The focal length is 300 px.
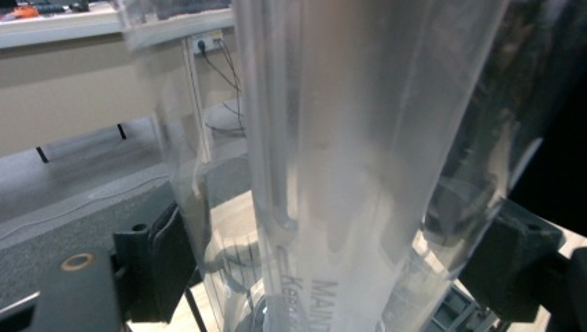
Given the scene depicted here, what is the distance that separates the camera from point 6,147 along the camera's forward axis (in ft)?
3.82

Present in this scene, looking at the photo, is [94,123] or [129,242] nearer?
[129,242]

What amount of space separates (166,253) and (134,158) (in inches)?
73.30

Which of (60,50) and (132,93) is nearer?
(60,50)

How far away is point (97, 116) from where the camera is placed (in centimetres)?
130.4

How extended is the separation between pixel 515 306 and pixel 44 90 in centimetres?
152.2

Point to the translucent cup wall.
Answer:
[359,166]

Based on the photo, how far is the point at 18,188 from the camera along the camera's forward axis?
1.51m

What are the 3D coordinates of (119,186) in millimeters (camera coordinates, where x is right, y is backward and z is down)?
(-873, -1501, 100)

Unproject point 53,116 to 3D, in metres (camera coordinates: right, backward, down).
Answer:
(-0.974, -1.208, -0.200)

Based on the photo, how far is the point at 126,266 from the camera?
0.07m

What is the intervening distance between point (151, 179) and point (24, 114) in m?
0.56

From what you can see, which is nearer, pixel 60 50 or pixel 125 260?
pixel 125 260

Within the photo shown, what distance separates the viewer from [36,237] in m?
1.22

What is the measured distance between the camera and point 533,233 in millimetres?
65

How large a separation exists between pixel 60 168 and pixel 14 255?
0.65 meters

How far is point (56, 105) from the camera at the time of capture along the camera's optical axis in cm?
119.9

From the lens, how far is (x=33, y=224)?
1282mm
